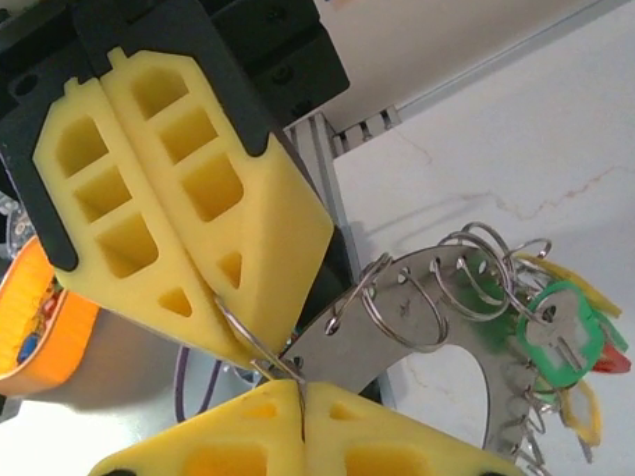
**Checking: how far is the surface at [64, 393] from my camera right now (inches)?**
About 25.2 in from the camera.

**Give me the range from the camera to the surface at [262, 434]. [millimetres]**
Estimated at 73 mm.

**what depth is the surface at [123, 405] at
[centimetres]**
57.7 cm from the camera.

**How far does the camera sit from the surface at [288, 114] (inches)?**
The depth is 6.4 in.

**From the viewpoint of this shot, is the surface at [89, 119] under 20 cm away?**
yep

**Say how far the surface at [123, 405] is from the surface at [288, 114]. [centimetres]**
The distance is about 50.6 cm.

